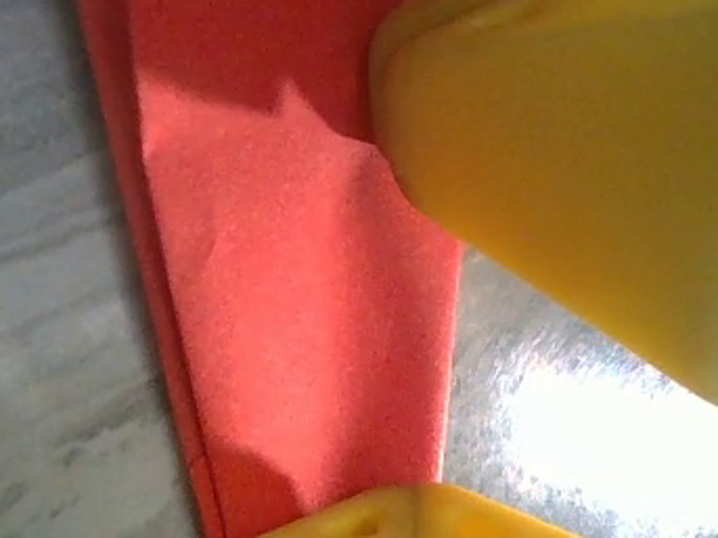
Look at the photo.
**Where in the image can you see the paper? Format: JSON**
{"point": [283, 185]}

**What's the depth to the spot at <30, 70>, in centimetres? Format: JSON**
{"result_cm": 5.9}

**How far is it from the spot at <116, 145> over to the spot at <693, 218>, in centimetres? Format: JSON**
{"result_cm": 4.4}

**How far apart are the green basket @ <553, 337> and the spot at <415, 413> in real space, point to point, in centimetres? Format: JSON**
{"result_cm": null}

